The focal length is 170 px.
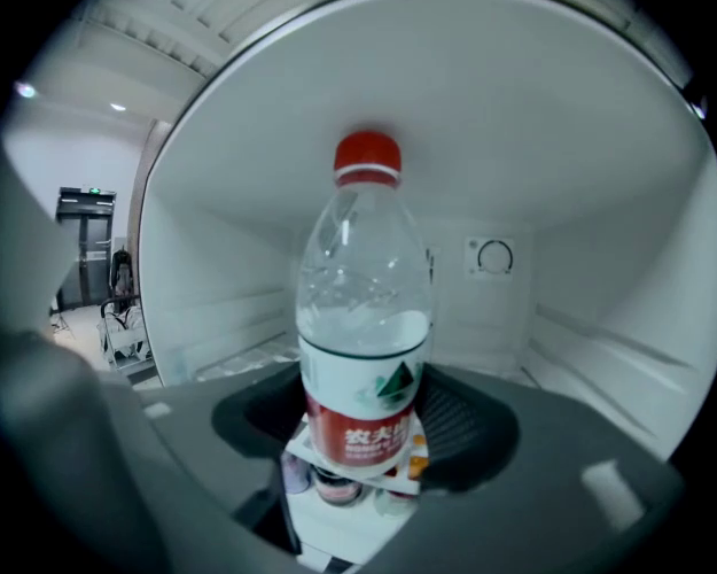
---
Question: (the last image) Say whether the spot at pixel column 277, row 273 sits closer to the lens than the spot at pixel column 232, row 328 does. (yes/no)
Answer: no

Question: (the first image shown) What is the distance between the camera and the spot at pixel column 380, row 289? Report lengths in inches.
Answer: I'd say 2.5 in.

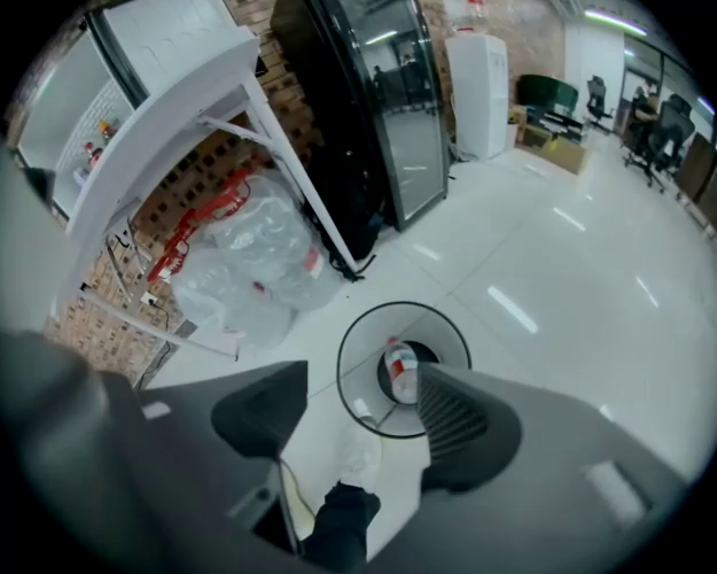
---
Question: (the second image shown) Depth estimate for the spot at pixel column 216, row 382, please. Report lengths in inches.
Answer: I'd estimate 2.0 in.

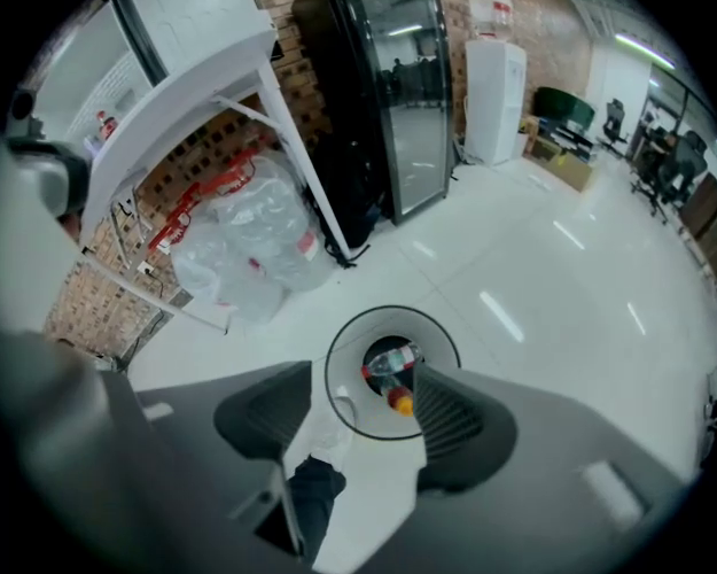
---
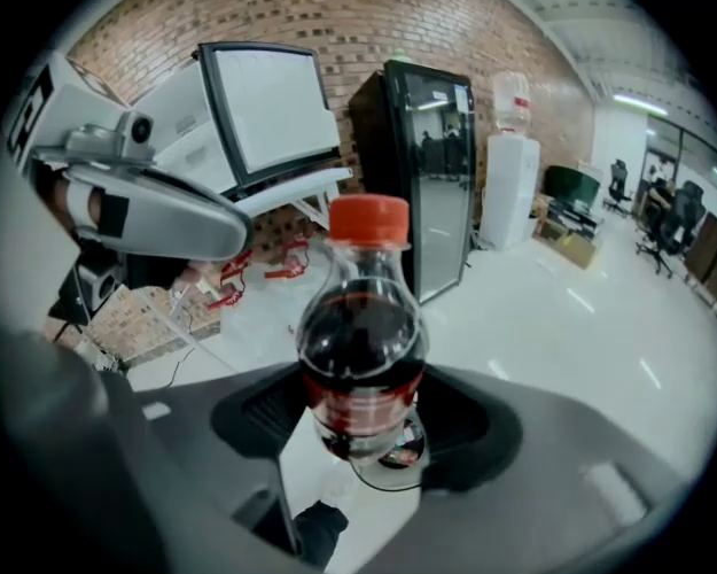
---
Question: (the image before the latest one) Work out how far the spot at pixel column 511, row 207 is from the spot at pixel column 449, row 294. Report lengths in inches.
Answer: I get 26.4 in.

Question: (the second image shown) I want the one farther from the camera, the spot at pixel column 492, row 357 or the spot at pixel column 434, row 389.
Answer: Looks like the spot at pixel column 492, row 357.

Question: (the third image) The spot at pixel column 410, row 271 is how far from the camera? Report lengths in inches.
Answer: It's 25.8 in away.

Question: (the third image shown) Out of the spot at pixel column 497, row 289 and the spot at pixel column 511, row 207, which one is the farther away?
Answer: The spot at pixel column 511, row 207 is further.

